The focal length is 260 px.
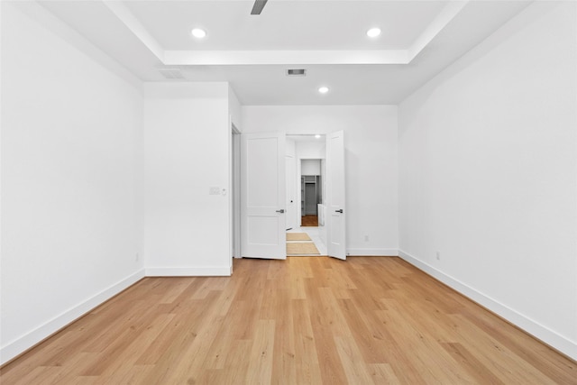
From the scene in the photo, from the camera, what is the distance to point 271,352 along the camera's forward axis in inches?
79.0

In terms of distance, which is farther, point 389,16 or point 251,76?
point 251,76

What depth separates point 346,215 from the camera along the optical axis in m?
5.03

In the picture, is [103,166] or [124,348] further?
[103,166]

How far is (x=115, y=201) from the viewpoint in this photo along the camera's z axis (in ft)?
10.5

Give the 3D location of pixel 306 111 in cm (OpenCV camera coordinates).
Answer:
(34, -156, 507)

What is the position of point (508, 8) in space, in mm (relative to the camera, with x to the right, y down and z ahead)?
(1916, -1599, 2293)

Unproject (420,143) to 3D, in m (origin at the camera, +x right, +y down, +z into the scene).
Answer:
(2.08, -0.77, 4.15)

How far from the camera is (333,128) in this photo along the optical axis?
5086mm

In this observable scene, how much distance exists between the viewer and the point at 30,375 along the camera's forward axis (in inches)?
69.7

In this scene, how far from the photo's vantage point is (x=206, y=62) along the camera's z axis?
3303 mm

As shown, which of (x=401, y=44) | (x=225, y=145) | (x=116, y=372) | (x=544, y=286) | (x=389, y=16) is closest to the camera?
(x=116, y=372)

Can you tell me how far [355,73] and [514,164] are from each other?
7.09 ft

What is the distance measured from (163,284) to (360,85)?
4022mm

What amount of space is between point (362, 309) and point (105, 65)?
391 cm

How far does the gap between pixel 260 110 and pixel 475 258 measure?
13.4ft

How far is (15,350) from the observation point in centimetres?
197

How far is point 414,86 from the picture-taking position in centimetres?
411

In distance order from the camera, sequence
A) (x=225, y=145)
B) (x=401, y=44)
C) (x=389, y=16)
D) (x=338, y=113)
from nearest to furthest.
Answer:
(x=389, y=16) → (x=401, y=44) → (x=225, y=145) → (x=338, y=113)

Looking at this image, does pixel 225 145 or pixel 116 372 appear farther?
pixel 225 145

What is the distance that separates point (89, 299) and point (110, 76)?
2.49 meters

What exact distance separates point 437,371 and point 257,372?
122cm

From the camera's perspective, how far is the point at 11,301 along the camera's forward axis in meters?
1.96
